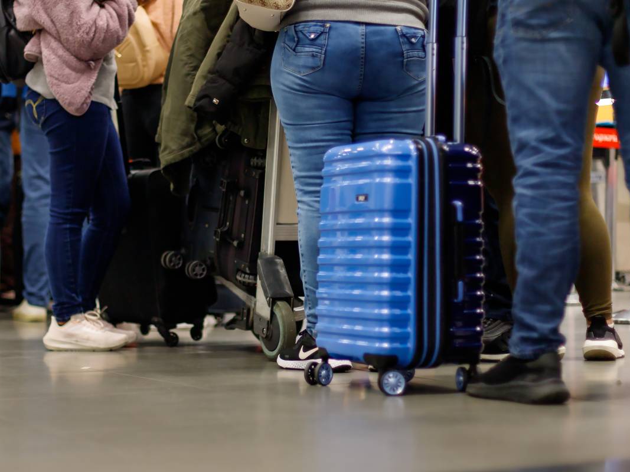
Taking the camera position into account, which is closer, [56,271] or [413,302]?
[413,302]

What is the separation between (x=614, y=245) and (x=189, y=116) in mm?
4813

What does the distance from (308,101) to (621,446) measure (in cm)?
122

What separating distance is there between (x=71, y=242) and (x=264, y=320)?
78 cm

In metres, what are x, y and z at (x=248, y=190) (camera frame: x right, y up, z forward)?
(-0.20, 0.14, 3.14)

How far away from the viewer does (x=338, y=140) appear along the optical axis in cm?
259

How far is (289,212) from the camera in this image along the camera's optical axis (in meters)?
3.07

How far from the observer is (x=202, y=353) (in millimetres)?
3304

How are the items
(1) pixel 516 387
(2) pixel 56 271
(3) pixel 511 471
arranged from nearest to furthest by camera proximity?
(3) pixel 511 471 → (1) pixel 516 387 → (2) pixel 56 271

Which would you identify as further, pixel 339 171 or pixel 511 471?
pixel 339 171

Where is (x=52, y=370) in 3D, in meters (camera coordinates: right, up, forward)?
(-0.70, -0.36, 2.78)

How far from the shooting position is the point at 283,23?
8.55ft

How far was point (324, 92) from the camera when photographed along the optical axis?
2.54m

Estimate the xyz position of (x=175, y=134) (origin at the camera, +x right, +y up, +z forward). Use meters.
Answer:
(-0.42, 0.31, 3.18)

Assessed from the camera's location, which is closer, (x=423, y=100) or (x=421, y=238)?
(x=421, y=238)

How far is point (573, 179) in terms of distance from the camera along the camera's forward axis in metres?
2.12

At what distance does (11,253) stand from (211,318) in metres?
1.51

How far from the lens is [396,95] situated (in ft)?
8.61

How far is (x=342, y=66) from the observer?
252cm

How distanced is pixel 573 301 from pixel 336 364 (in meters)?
3.59

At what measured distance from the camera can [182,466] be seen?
1.47 meters

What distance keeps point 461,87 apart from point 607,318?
1016 millimetres

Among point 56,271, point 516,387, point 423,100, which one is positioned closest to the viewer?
point 516,387
